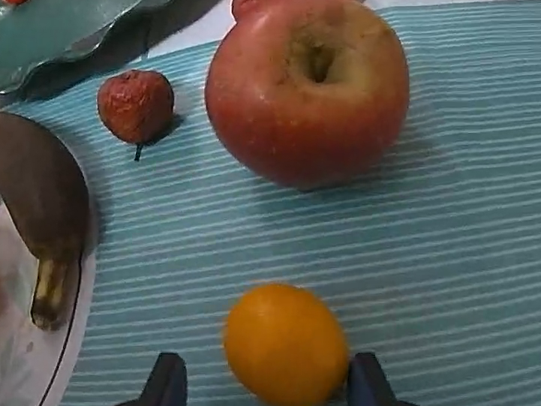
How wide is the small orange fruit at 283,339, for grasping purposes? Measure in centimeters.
3.5 cm
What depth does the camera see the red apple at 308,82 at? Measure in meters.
0.119 m
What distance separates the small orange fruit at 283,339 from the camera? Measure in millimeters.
112 mm
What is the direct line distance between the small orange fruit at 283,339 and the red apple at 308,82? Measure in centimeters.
6.9 cm
